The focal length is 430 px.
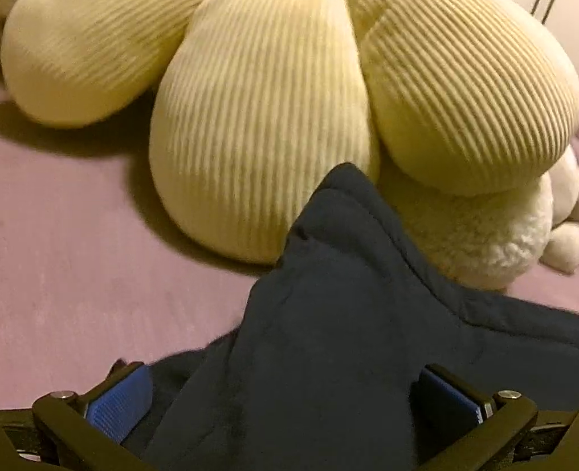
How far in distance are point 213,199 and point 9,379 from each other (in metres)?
0.14

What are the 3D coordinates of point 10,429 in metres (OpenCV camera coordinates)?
(-0.065, 0.044, 0.075)

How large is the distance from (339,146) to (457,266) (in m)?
0.11

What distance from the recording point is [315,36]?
0.23 metres

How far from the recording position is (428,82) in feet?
0.71

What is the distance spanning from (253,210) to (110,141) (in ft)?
0.54

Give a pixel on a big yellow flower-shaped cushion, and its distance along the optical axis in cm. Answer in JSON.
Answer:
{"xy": [282, 78], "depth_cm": 22.4}

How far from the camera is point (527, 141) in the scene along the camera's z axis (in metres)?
0.21

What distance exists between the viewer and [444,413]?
111 mm

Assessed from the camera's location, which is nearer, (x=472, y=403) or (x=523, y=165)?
(x=472, y=403)

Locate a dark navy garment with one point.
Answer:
(338, 324)

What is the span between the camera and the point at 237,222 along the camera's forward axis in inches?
9.15

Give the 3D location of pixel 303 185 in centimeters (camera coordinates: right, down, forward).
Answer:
(0.8, -2.7, 22.8)

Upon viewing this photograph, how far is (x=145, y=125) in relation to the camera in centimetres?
33.8

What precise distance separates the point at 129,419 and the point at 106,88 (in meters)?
0.23

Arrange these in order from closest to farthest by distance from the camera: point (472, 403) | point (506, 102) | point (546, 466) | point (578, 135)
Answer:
point (546, 466) < point (472, 403) < point (506, 102) < point (578, 135)

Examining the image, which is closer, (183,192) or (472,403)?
(472,403)

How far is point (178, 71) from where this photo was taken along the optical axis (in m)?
0.25

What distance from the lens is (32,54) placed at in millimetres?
243
